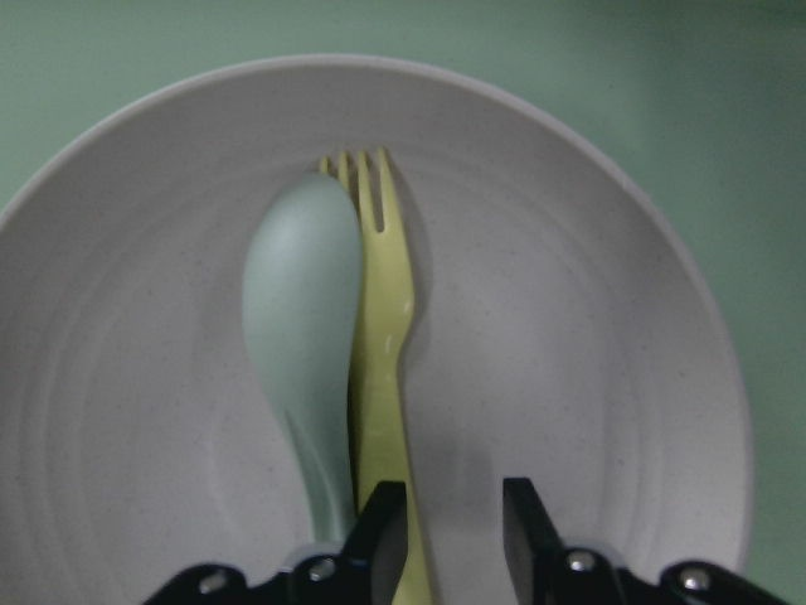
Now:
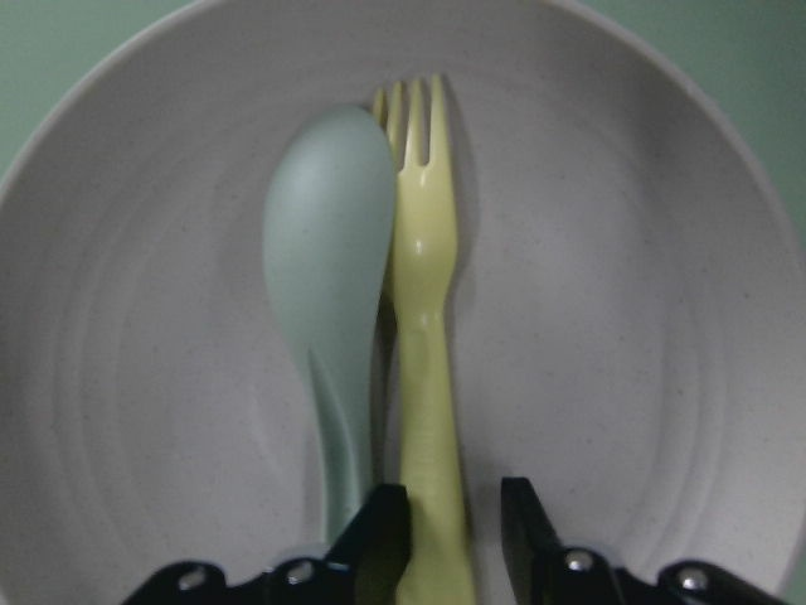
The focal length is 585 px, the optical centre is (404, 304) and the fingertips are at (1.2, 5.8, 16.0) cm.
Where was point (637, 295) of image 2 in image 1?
[582, 365]
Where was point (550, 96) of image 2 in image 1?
[500, 178]
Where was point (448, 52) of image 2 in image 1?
[403, 135]
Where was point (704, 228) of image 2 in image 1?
[645, 305]
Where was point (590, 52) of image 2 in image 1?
[532, 141]
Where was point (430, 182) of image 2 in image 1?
[385, 249]
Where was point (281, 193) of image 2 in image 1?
[259, 258]
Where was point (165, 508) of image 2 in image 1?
[126, 561]
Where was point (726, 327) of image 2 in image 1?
[663, 402]
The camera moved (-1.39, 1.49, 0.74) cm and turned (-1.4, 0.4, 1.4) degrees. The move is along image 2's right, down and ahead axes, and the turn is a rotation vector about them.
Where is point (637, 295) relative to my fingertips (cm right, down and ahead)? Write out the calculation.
In image 1: (582, 365)
Lens distortion: small
Corrected for the turn = (582, 365) rotated by (1.4, -0.4, -1.4) degrees = (578, 346)
Shift in x = 578 - 637 = -59 px
Pixels from centre = 578 - 404 = 174 px
Depth = (focal length × move right - pixels from centre × move ahead) / shift = (585 × (-1.39) - 174 × 0.74) / (-59) = (-813.15 - 128.76) / (-59) = -941.91 / (-59) = 16.0 cm
Right of the camera = (x - centre x) × depth / focal length = (637 - 404) × 16.0 / 585 = 6.4 cm
Down from the camera = (y - centre y) × depth / focal length = (295 - 304) × 16.0 / 585 = -0.2 cm
From the fingertips = (right, down, depth) - fingertips = (6.4, -0.2, 16.0) - (1.2, 5.8, 16.0) = (5.2, -6.0, 0.0) cm
Would the fingertips close on that exact spot? no
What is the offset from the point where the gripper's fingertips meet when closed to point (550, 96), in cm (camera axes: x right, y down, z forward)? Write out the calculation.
In image 1: (500, 178)
Lens distortion: small
Corrected for the turn = (500, 178) rotated by (1.4, -0.4, -1.4) degrees = (493, 161)
Shift in y = 161 - 96 = 65 px
Pixels from centre = 161 - 304 = -143 px
Depth = (focal length × move down - pixels from centre × move ahead) / shift = (585 × 1.49 - (-143) × 0.74) / 65 = (871.65 - (-105.82)) / 65 = 977.47 / 65 = 15.0 cm
Right of the camera = (x - centre x) × depth / focal length = (550 - 404) × 15.0 / 585 = 3.7 cm
Down from the camera = (y - centre y) × depth / focal length = (96 - 304) × 15.0 / 585 = -5.3 cm
From the fingertips = (right, down, depth) - fingertips = (3.7, -5.3, 15.0) - (1.2, 5.8, 16.0) = (2.5, -11.1, -1.0) cm
Would the fingertips close on that exact spot? no
